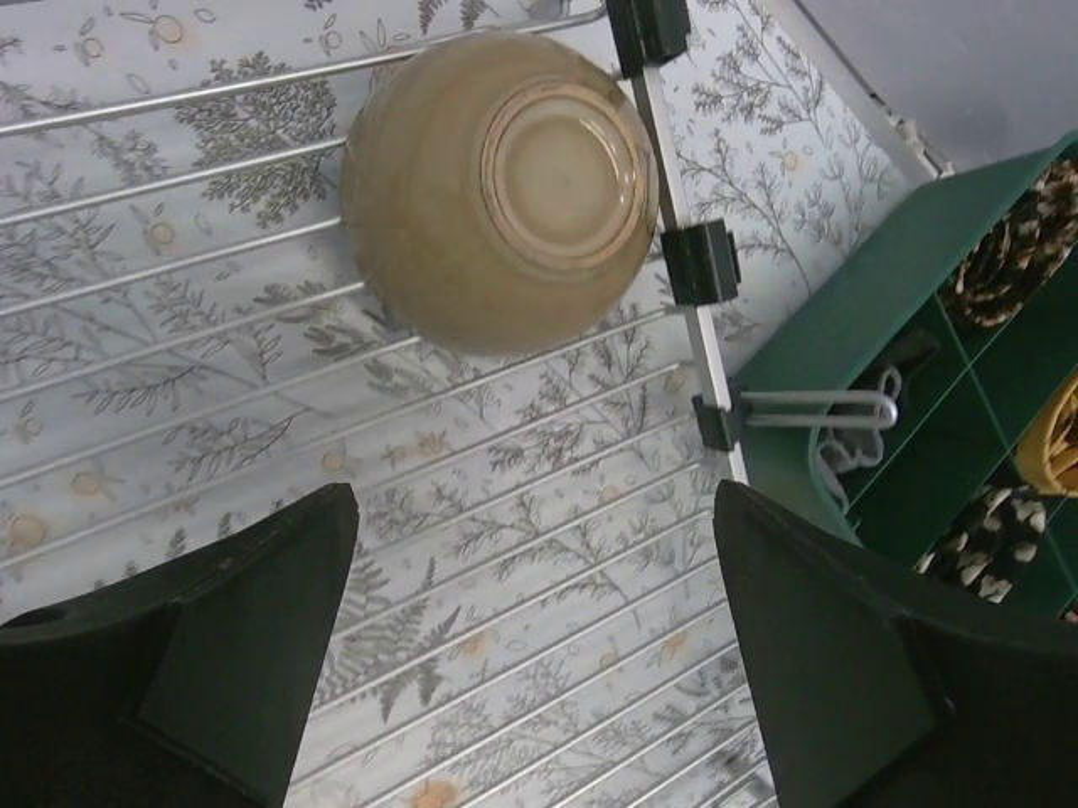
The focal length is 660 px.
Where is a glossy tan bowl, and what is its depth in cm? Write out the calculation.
Location: (499, 194)
Endpoints: (455, 41), (545, 348)
Size in pixels = √((545 - 455)² + (348 - 41)²) = 320 px
True size ≈ 9.5 cm
Depth = focal length · true size / size in pixels = 660 · 9.5 / 320 = 19.6 cm
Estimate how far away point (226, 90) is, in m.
0.242
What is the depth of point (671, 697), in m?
0.363
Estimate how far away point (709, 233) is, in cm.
23.8
